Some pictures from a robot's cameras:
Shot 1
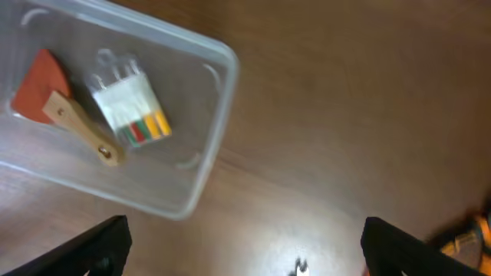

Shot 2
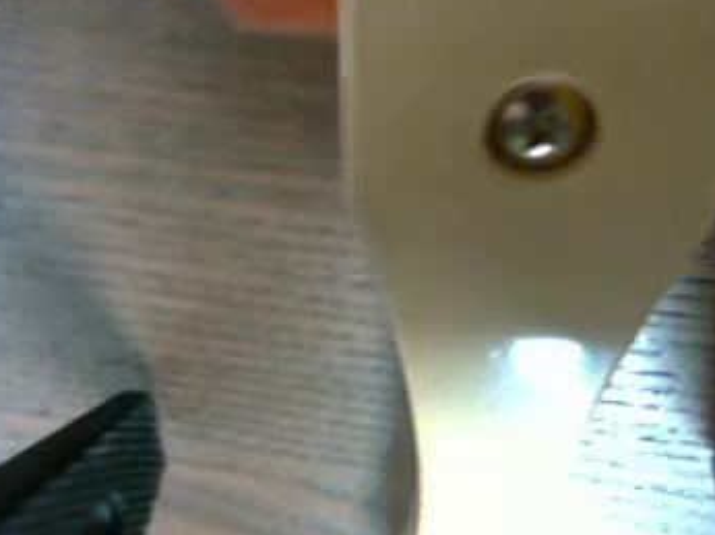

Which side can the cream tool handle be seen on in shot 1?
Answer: Left
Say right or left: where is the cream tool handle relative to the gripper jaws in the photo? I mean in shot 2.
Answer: Right
